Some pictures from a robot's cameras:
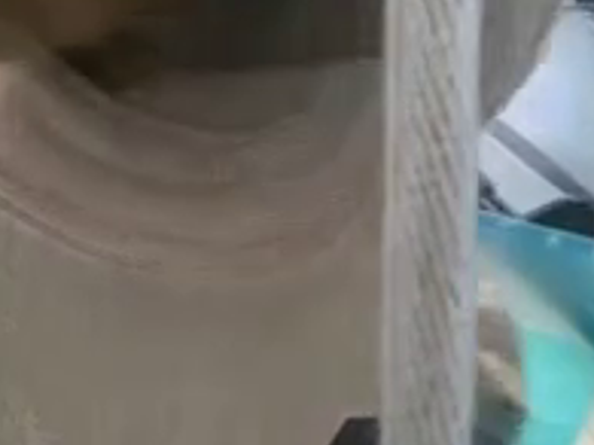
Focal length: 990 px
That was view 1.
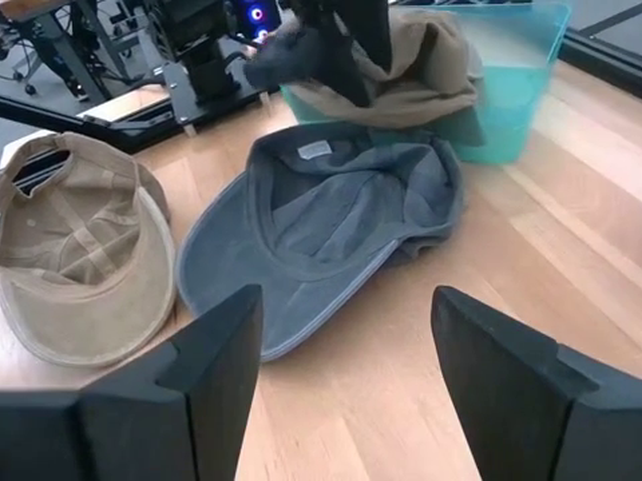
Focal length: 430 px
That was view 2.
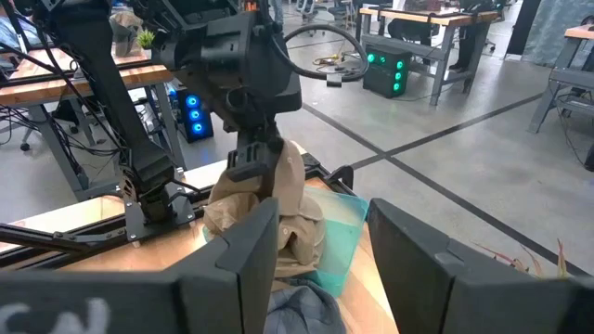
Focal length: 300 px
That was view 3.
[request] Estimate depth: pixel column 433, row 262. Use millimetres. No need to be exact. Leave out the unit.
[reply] 66
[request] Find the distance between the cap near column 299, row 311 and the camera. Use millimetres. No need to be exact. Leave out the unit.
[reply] 430
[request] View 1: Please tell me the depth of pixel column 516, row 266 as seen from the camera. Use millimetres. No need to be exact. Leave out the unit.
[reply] 631
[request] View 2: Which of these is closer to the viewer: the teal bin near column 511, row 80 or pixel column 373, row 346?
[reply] pixel column 373, row 346
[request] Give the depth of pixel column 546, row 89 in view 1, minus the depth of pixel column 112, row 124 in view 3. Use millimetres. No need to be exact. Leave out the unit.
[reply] 2948
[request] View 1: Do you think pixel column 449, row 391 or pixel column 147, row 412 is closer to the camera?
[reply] pixel column 449, row 391
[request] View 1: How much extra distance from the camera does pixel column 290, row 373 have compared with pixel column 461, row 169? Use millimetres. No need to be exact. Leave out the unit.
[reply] 83
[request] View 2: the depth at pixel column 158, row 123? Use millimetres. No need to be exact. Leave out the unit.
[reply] 582
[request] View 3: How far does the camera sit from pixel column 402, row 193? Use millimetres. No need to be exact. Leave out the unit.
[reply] 2039
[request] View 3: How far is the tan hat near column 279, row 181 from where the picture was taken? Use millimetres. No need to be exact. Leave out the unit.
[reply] 403
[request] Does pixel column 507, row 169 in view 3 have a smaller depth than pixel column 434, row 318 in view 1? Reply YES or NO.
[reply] NO.
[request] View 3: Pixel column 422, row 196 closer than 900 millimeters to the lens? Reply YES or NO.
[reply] NO.
